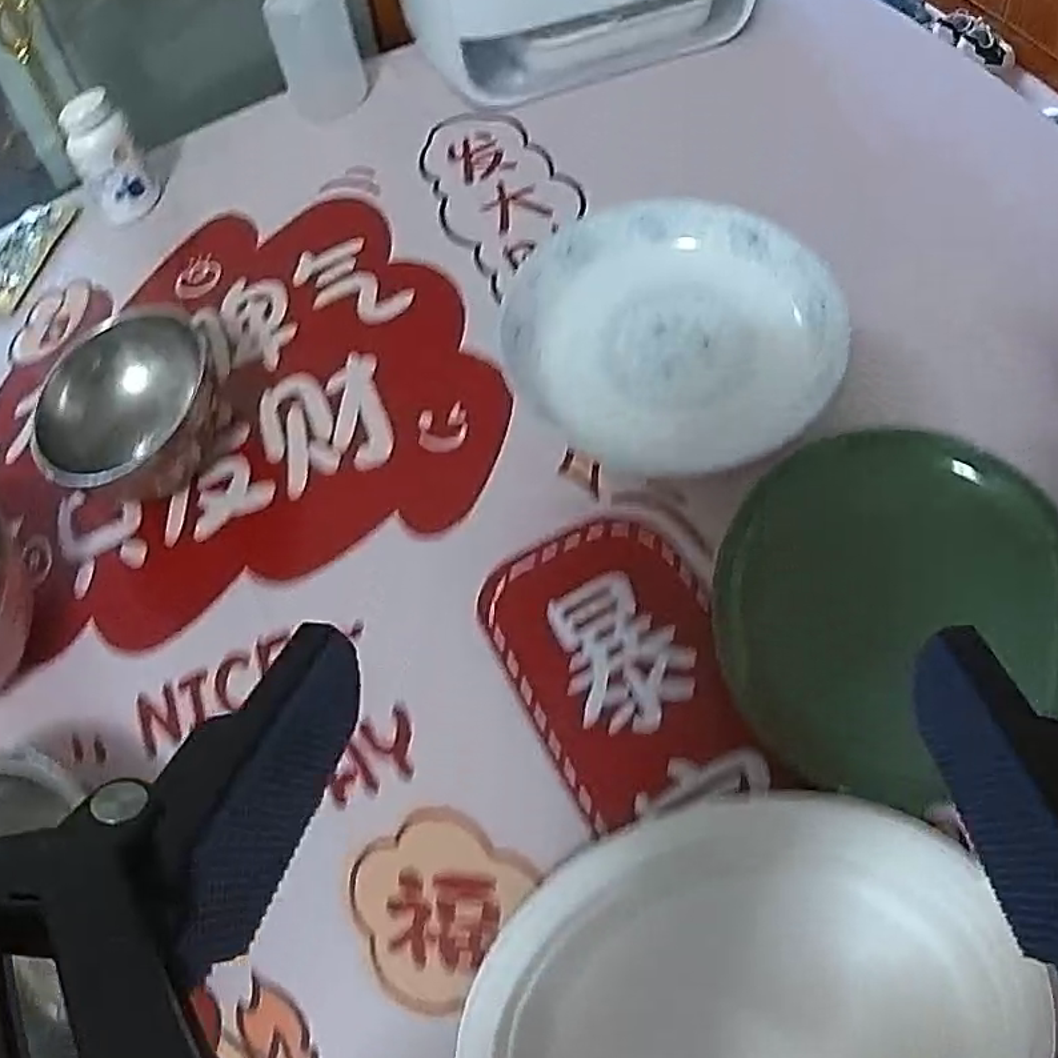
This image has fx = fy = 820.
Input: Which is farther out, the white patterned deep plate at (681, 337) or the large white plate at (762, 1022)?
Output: the white patterned deep plate
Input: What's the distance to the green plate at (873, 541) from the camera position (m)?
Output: ~0.355m
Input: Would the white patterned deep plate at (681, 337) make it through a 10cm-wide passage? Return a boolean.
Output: false
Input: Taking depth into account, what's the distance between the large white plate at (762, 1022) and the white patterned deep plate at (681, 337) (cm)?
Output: ~33.0cm
